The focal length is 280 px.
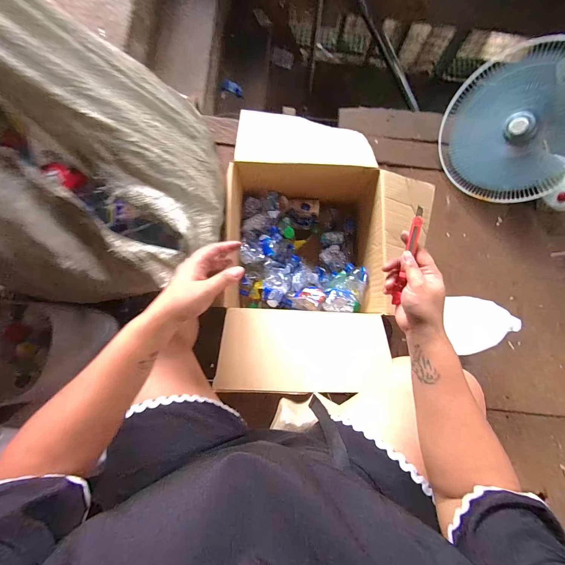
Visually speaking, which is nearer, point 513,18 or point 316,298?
point 316,298

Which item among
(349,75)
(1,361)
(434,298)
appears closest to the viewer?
(434,298)

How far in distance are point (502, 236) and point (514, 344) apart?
38.4 cm

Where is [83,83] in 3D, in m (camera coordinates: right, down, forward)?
(-0.298, -0.298, 0.417)

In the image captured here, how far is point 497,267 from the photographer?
101.6 cm

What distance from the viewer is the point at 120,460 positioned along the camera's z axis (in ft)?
1.37

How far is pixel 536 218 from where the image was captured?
3.262 feet

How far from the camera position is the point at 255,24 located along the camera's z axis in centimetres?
163.0

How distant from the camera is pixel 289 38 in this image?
1.73 m

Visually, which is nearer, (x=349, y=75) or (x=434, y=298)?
(x=434, y=298)

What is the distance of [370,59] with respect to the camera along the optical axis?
1.96 metres

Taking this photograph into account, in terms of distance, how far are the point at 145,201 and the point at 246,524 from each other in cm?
42.2

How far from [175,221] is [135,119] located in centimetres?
22.9

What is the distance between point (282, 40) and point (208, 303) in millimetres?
2063

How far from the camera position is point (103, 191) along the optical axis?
16.80 inches

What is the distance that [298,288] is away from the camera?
842 millimetres

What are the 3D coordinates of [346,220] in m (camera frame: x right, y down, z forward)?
(0.209, -0.203, 0.909)

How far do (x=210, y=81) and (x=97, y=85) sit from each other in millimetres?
1075

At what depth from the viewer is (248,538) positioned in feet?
0.59

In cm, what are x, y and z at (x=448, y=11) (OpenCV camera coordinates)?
(105.9, -173.7, 178.6)

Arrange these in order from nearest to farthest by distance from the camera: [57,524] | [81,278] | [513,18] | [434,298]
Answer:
[57,524], [434,298], [81,278], [513,18]

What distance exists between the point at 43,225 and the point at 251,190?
23.55 inches

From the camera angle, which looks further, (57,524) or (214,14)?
(214,14)
